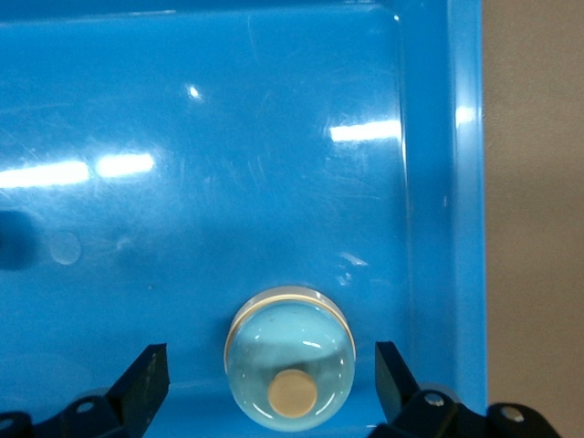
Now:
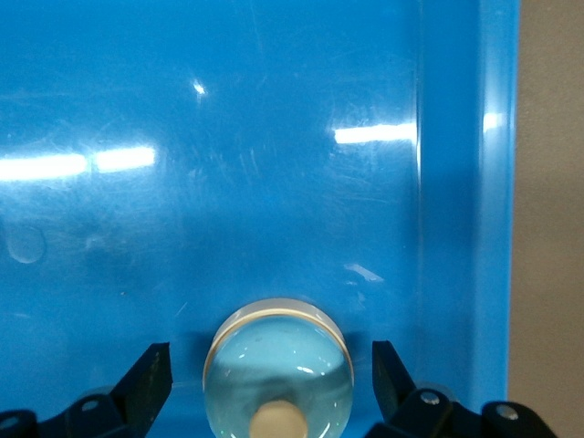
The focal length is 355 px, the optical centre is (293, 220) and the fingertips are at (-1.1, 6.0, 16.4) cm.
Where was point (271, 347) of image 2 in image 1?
[283, 326]
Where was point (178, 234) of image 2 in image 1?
[197, 233]
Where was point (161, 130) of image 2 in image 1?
[179, 143]
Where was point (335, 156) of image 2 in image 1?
[331, 160]
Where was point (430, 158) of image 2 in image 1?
[413, 158]
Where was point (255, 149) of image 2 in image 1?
[262, 156]
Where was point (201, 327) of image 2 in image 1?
[220, 314]
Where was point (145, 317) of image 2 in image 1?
[172, 307]
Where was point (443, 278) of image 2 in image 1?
[429, 264]
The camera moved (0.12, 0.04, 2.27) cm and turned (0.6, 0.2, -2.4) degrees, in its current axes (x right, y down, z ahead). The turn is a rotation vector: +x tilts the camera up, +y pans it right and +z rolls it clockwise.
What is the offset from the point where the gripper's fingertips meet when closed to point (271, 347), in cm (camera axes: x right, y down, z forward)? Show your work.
Match in image 1: (283, 326)
Lens distortion: small
Corrected for the turn = (283, 326) rotated by (-0.6, -0.2, 2.4) degrees = (277, 330)
Parallax in y = 330 - 347 = -17 px
Pixels from centre = 330 - 220 = 110 px
Depth = (focal length * move down - pixels from centre * move ahead) / parallax = (355 * 0.04 - 110 * 2.27) / (-17) = (14.2 - 249.7) / (-17) = -235.5 / (-17) = 13.9 cm
Right of the camera = (x - centre x) * depth / focal length = (271 - 293) * 13.9 / 355 = -0.9 cm
Down from the camera = (y - centre y) * depth / focal length = (347 - 220) * 13.9 / 355 = 5.0 cm
Offset = (right, down, depth) - fingertips = (-0.9, 5.0, 13.9) - (-1.1, 6.0, 16.4) = (0.2, -1.0, -2.5) cm
Between the fingers? maybe
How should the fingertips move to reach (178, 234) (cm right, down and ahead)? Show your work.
Match in image 1: (197, 233)
Lens distortion: small
Corrected for the turn = (197, 233) rotated by (-0.6, -0.2, 2.4) degrees = (195, 233)
Parallax in x = 195 - 178 = 17 px
Pixels from centre = 195 - 293 = -98 px
Depth = (focal length * move right - pixels from centre * move ahead) / parallax = (355 * 0.12 - (-98) * 2.27) / 17 = (42.6 - (-222.46)) / 17 = 265.06 / 17 = 15.6 cm
Right of the camera = (x - centre x) * depth / focal length = (178 - 293) * 15.6 / 355 = -5.1 cm
Down from the camera = (y - centre y) * depth / focal length = (234 - 220) * 15.6 / 355 = 0.6 cm
Offset = (right, down, depth) - fingertips = (-5.1, 0.6, 15.6) - (-1.1, 6.0, 16.4) = (-4.0, -5.4, -0.8) cm
Between the fingers? no
